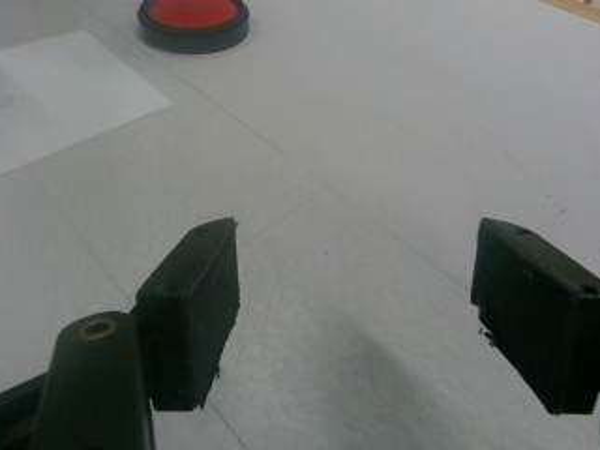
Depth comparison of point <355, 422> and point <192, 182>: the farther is point <192, 182>.
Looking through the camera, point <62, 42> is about 25 centimeters away.
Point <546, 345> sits 7 centimeters from the camera.
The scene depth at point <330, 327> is 14 centimeters.
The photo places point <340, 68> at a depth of 25 centimeters.
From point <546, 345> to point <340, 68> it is 21 centimeters.
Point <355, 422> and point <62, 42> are 27 centimeters apart.
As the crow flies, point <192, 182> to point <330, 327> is 9 centimeters.
